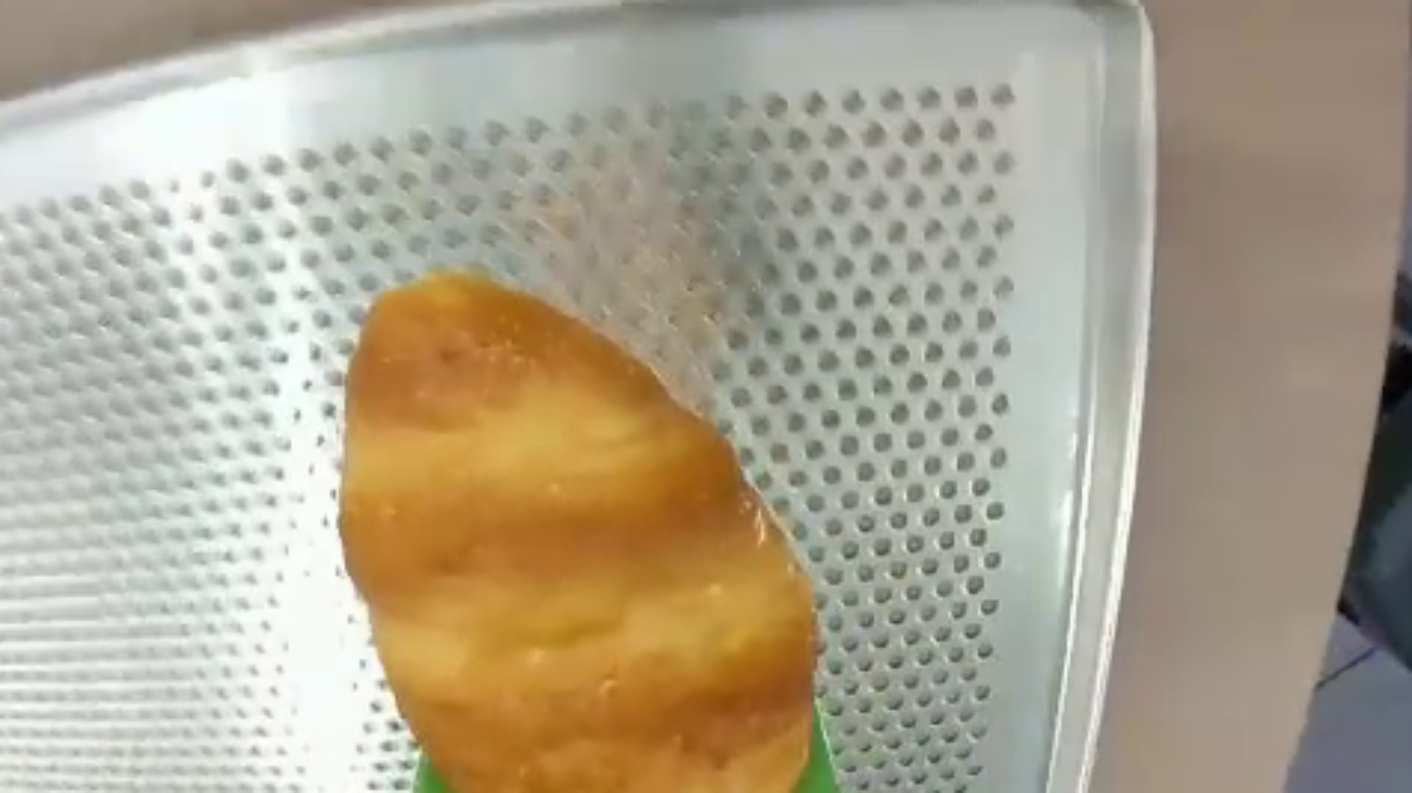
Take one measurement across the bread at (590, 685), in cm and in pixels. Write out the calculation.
Physical span ≈ 4.4 cm
Endpoints: (422, 741), (808, 613)
Span in pixels = √((808 − 422)² + (741 − 613)²) = 407 px
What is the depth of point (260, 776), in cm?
28.9
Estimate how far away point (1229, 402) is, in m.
0.239
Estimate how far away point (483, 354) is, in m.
0.107
